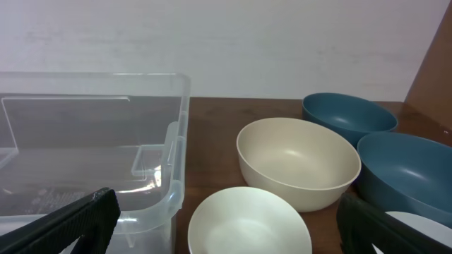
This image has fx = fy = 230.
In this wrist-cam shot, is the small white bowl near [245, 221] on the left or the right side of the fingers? Relative to the end effector, the small white bowl near [245, 221] falls on the right.
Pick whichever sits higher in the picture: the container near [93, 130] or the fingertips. The container near [93, 130] is higher in the picture.
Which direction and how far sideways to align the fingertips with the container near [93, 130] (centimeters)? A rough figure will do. The lateral shift required before the jaws line up with the container near [93, 130] is 22 cm left.
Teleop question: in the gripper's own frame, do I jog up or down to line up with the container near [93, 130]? In the end effector's frame, pointing straight at the container near [93, 130] requires the gripper to move down.
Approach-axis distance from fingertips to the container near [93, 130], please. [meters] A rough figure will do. Projected onto the approach axis, the distance from the fingertips to the container near [93, 130] comes to 0.27 m.
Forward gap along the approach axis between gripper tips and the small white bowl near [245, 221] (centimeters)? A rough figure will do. The approach depth from the fingertips to the small white bowl near [245, 221] is about 13 cm.
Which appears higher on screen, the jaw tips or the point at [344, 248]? In the picture, the jaw tips appear higher than the point at [344, 248].
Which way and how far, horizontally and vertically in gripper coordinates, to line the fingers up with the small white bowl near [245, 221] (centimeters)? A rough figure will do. The sideways and vertical offset from the gripper's axis to the small white bowl near [245, 221] is 2 cm right and 15 cm down.
